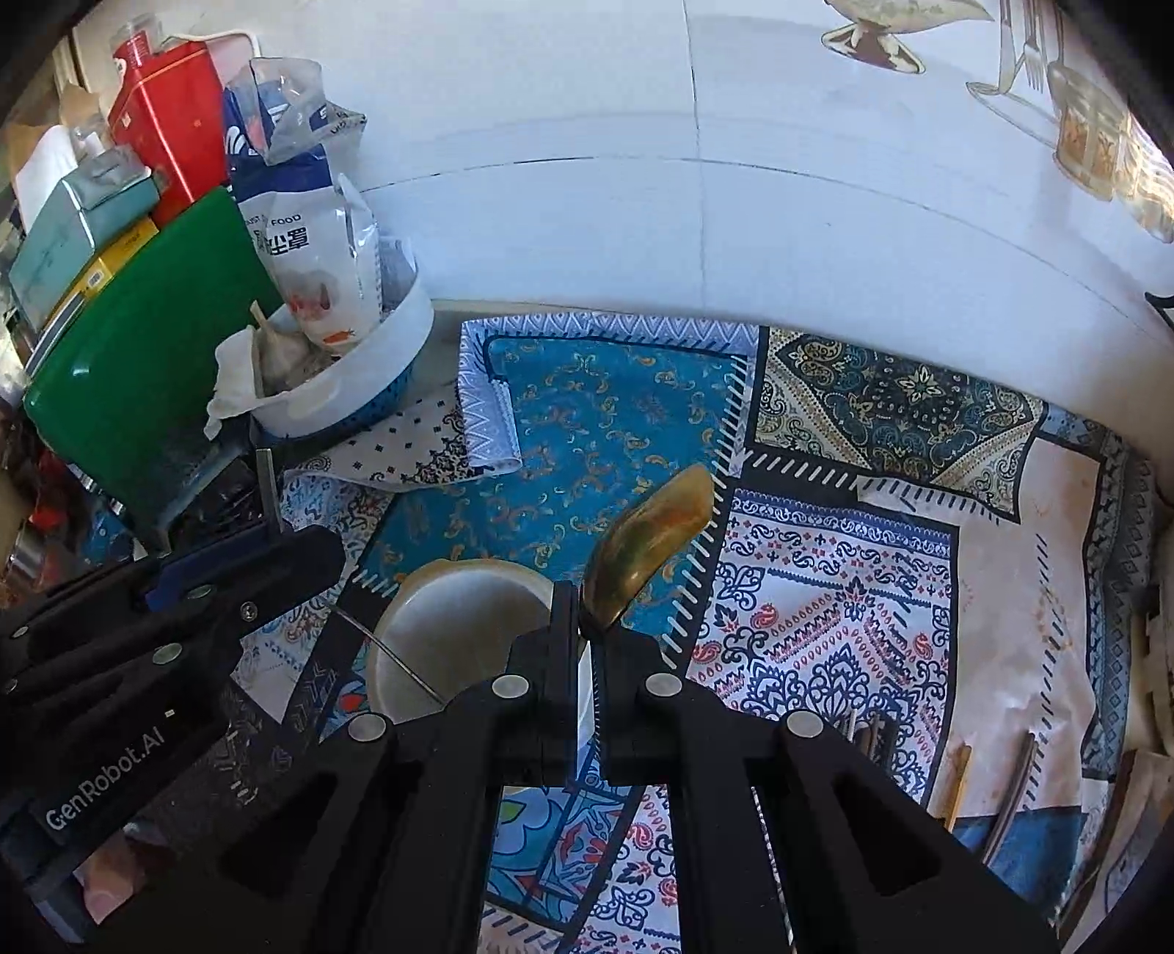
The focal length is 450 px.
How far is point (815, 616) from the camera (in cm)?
22.1
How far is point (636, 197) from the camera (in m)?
0.241
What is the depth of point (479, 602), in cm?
17.5
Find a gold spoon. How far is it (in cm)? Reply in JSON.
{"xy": [654, 544], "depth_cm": 10.0}
